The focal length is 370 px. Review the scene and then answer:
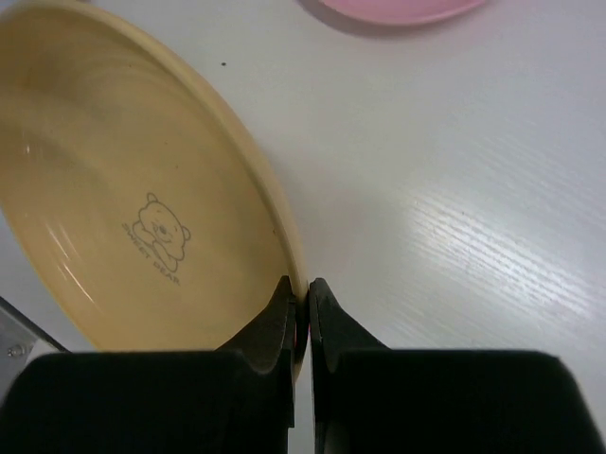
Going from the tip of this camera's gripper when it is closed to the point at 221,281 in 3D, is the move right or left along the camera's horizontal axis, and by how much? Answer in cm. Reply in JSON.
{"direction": "left", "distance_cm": 3.9}

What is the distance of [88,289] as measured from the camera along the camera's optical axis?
215mm

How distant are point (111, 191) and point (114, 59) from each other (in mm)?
71

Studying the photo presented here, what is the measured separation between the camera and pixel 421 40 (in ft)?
0.84

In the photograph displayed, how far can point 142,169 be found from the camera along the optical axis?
0.566 feet

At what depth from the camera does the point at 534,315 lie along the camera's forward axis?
24.2 centimetres

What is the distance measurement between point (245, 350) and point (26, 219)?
0.639ft

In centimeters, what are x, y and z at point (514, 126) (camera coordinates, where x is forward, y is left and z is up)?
(24.4, -13.5, 7.0)

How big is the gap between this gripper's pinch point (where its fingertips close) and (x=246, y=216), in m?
0.04

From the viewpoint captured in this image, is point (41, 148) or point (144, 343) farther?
point (144, 343)

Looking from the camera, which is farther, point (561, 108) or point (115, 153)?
point (561, 108)

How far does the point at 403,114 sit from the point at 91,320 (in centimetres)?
23.9

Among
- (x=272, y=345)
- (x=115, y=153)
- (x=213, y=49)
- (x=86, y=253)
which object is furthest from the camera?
(x=213, y=49)

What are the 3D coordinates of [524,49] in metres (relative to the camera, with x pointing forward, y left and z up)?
(0.242, -0.141, 0.120)

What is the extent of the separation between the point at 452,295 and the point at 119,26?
236mm

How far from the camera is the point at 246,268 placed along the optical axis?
0.17 metres

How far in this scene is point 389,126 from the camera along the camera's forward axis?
0.858ft

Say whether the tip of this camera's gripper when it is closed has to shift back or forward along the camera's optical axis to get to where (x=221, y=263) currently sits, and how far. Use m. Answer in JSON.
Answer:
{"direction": "forward", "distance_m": 0.024}

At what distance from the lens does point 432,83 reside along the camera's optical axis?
0.26 meters

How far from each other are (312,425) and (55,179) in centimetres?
23.4

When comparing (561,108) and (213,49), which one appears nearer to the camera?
(561,108)

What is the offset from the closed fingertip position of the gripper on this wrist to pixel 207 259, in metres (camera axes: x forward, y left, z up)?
(0.028, 0.046, 0.008)

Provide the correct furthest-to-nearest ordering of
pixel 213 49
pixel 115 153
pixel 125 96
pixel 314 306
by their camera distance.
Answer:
pixel 213 49 > pixel 115 153 > pixel 125 96 > pixel 314 306

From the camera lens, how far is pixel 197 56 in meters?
0.29

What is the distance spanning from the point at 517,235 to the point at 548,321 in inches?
2.32

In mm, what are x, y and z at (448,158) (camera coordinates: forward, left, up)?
(253, -94, 50)

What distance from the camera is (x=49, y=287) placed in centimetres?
21.4
